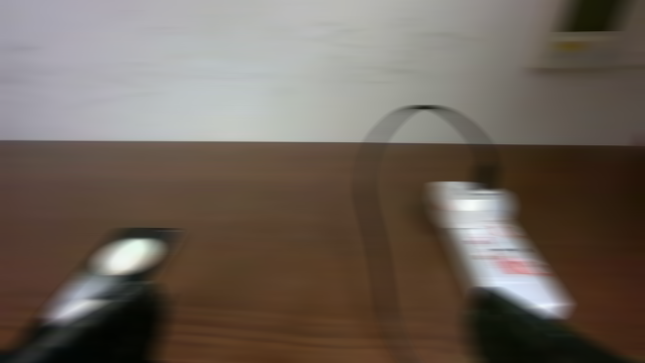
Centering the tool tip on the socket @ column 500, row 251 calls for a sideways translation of 0.18 m right.
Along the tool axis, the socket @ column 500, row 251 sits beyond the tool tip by 0.19 m.
